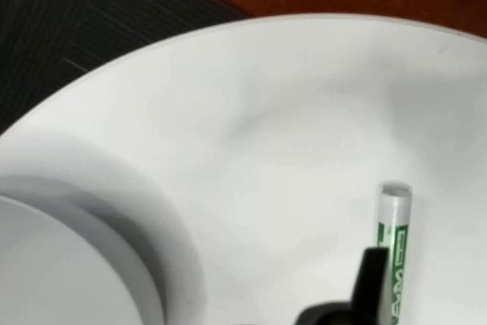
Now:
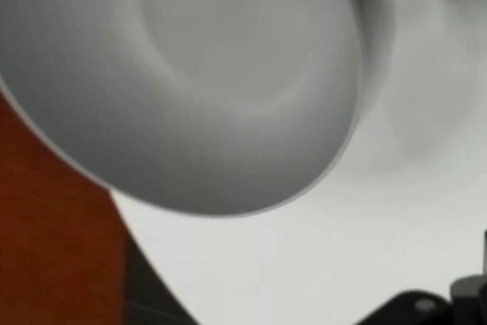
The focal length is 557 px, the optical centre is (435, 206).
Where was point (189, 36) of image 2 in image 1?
[10, 310]
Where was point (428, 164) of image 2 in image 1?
out of view
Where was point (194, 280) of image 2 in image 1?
out of view
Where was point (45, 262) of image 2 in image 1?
out of view
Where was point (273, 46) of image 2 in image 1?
out of view
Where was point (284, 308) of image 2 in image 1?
out of view
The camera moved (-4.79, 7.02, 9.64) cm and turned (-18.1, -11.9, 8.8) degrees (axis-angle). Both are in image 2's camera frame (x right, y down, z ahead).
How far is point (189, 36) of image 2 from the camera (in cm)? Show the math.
Same point in image 1: (10, 310)
Lens distortion: small
With the camera's turn undone = (10, 310) rotated by (18.1, 11.9, -8.8) degrees = (182, 178)
Shift in y = 178 - 36 = 142 px
Pixels from centre = 178 - 206 = -28 px
Depth = (focal length * move down - pixels from centre * move ahead) / shift = (557 * 7.02 - (-28) * 9.64) / 142 = (3910.14 - (-269.92)) / 142 = 4180.06 / 142 = 29.4 cm
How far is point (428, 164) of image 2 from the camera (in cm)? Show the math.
Same point in image 1: out of view, so can't triangulate
Estimated depth ~ 33.2 cm
